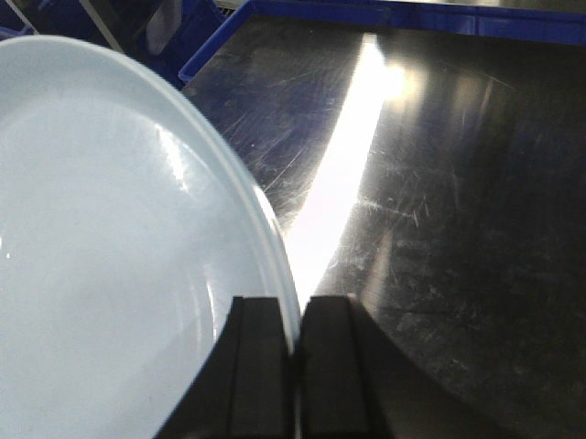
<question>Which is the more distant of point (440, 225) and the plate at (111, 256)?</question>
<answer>point (440, 225)</answer>
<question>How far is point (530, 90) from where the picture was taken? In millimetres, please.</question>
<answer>492 mm</answer>
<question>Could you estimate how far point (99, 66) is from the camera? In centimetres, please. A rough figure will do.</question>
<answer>14 cm</answer>
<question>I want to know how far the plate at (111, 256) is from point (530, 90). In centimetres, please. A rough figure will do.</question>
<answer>48 cm</answer>
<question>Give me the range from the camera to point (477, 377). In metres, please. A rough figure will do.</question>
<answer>0.33 m</answer>
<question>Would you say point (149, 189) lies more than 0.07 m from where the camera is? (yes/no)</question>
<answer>yes</answer>
